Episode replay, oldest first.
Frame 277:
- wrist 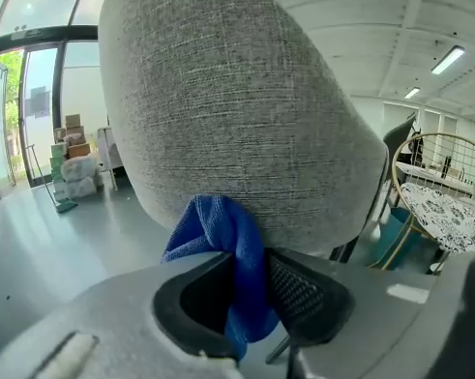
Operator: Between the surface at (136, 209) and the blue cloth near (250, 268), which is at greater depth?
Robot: surface at (136, 209)
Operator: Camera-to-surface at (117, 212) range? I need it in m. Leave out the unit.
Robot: 1.115
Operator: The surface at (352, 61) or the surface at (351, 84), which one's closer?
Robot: surface at (352, 61)
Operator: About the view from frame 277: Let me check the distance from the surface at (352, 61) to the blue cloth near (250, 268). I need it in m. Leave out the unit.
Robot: 4.526
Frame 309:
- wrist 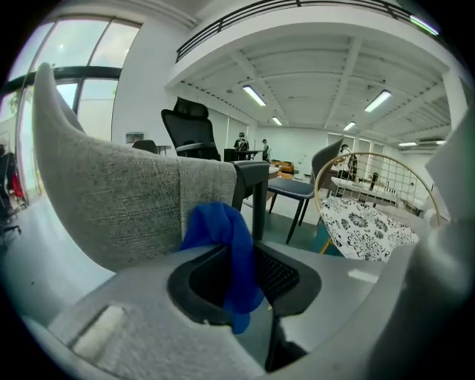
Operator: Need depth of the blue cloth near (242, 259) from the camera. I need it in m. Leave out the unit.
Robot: 0.085
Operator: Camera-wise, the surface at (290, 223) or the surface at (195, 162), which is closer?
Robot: surface at (195, 162)
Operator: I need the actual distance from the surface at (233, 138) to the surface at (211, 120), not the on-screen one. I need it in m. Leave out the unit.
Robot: 1.398
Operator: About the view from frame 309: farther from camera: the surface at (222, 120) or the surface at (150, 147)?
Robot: surface at (222, 120)
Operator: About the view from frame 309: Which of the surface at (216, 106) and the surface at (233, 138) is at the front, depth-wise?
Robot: surface at (216, 106)
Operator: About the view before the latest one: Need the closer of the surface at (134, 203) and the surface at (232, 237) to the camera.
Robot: surface at (232, 237)
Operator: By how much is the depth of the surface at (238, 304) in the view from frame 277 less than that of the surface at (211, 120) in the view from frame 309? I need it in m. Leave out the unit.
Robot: 3.506
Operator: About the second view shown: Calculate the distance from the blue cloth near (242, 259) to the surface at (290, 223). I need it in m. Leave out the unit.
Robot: 1.155
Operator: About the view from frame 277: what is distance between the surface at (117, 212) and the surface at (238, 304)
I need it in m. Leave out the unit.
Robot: 1.489
